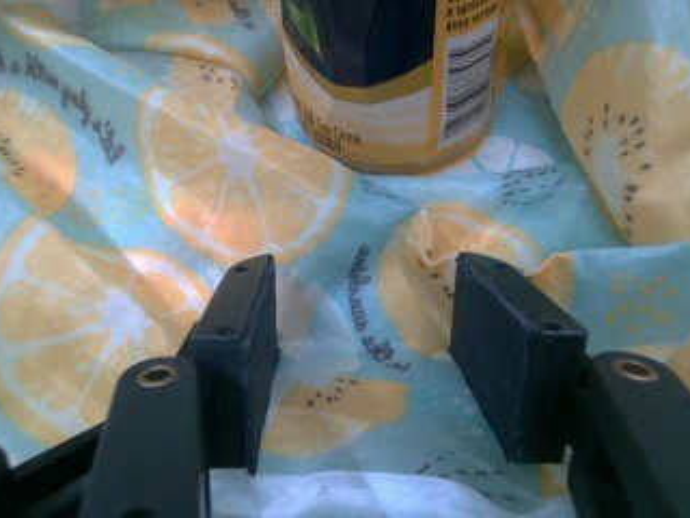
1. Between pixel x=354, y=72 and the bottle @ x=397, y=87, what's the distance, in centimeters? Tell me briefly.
~1.1 centimetres
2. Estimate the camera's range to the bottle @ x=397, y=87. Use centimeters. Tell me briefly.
The bottle @ x=397, y=87 sits about 10.9 centimetres away.
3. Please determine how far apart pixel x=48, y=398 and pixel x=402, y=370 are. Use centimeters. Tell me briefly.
The distance is about 6.9 centimetres.
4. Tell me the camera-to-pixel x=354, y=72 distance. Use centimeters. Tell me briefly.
Estimated at 10.7 centimetres.
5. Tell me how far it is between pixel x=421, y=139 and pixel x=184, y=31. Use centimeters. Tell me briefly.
Around 7.5 centimetres, point to point.
